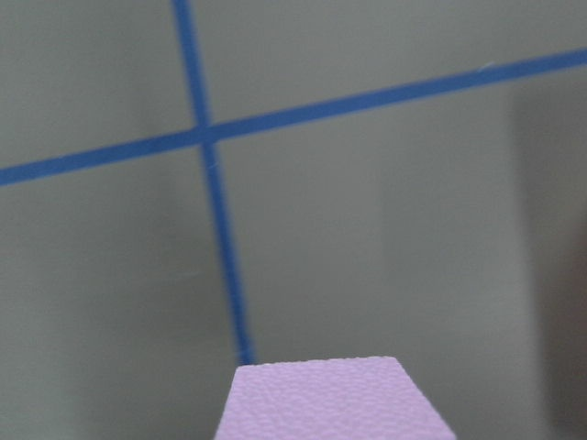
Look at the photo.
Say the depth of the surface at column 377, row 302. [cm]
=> 27.4
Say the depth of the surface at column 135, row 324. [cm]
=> 26.8
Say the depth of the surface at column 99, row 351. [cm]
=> 26.8
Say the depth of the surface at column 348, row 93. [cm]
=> 26.4
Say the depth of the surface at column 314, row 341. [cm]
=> 27.4
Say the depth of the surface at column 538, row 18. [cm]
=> 26.7
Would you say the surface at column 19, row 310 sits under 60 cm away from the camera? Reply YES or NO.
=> YES
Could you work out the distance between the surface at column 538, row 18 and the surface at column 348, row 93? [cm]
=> 13.0
